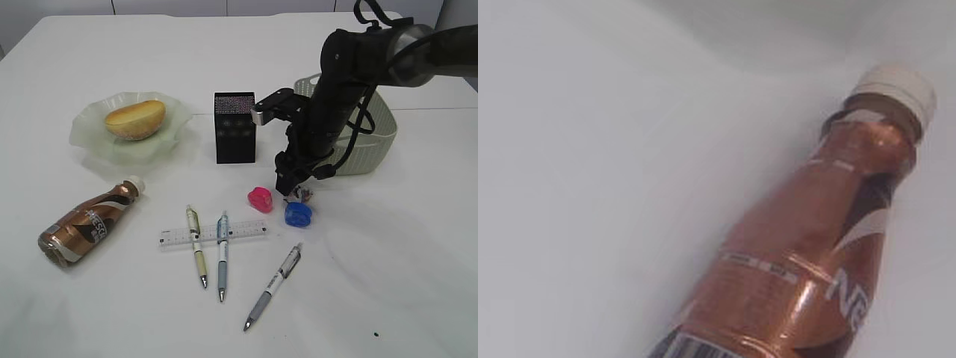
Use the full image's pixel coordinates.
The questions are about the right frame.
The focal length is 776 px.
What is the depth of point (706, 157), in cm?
32.4
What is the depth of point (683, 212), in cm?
31.4
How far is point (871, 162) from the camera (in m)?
0.279
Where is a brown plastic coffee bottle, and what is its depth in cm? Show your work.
Location: (778, 312)
Endpoints: (738, 222), (869, 307)
Apparent span = √((869 - 738)² + (307 - 222)²) = 156 px
True span ≈ 5.2 cm
Distance = focal length × true span / apparent span = 776 × 5.2 / 156 = 25.9 cm
